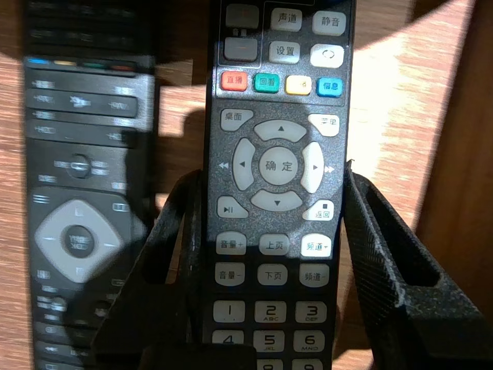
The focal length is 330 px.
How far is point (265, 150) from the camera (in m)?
0.09
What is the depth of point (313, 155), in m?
0.09
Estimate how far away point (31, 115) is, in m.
0.12
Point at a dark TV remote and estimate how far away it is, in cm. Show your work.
Position in the image: (281, 41)
Edges: (207, 180), (342, 186)
Span in pixels = √((342 − 207)² + (186 − 180)²) = 135 px
Real span ≈ 3.6 cm
Depth = focal length × real span ÷ span in pixels = 330 × 3.6 ÷ 135 = 8.8 cm
